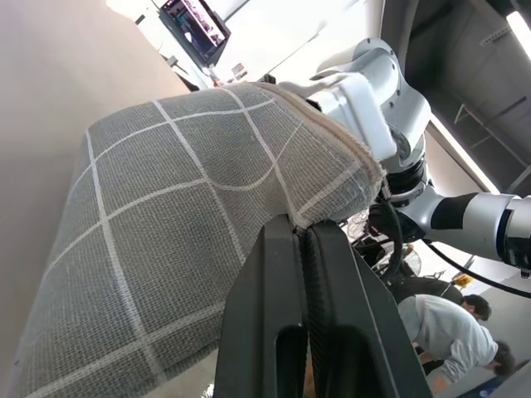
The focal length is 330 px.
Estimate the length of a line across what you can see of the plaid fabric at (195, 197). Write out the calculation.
Real size ≈ 12.1 cm
Endpoints: (15, 364), (300, 101)
Size in the image = √((300 - 15)² + (364 - 101)²) = 388 px
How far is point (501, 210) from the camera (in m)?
0.299
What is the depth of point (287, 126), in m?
0.121
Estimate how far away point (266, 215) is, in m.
0.110
